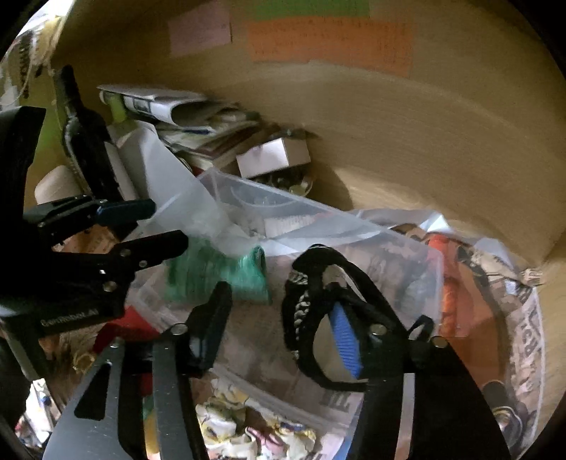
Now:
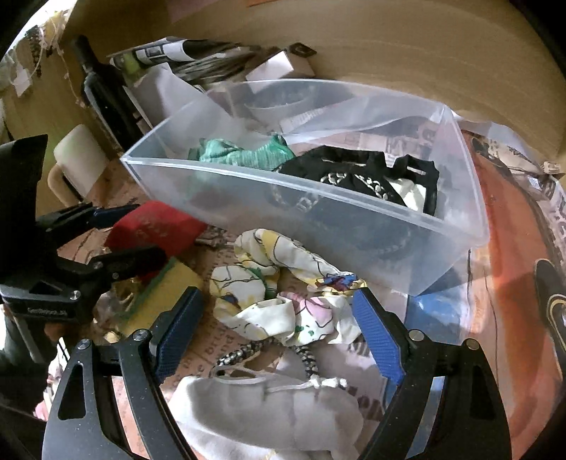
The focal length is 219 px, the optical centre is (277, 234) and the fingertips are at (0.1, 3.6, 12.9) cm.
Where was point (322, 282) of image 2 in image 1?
[278, 426]
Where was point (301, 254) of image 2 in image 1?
[265, 411]
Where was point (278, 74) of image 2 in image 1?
[272, 164]
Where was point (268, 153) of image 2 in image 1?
[244, 274]
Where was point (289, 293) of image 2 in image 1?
[253, 431]
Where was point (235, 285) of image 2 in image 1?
[212, 421]
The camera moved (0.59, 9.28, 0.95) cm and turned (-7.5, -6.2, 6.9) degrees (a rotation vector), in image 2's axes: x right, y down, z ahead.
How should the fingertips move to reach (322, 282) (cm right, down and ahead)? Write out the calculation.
In image 1: (278, 426)
Lens distortion: too large to triangulate
Depth by eye: about 11.6 cm
Right of the camera = (x - centre x) * depth / focal length = (322 - 277) * 11.6 / 219 = 2.4 cm
Down from the camera = (y - centre y) * depth / focal length = (282 - 234) * 11.6 / 219 = 2.5 cm
Offset = (right, down, depth) - fingertips = (2.4, 2.5, 11.6) - (0.1, 3.6, 12.9) = (2.3, -1.1, -1.3) cm
Would the fingertips close on that exact spot? maybe
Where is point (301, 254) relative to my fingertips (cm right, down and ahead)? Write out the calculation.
In image 1: (265, 411)
Lens distortion: too large to triangulate
Depth by eye: about 11.8 cm
Right of the camera = (x - centre x) * depth / focal length = (301 - 277) * 11.8 / 219 = 1.3 cm
Down from the camera = (y - centre y) * depth / focal length = (254 - 234) * 11.8 / 219 = 1.1 cm
Offset = (right, down, depth) - fingertips = (1.3, 1.1, 11.8) - (0.1, 3.6, 12.9) = (1.2, -2.5, -1.1) cm
Would the fingertips close on that exact spot? no
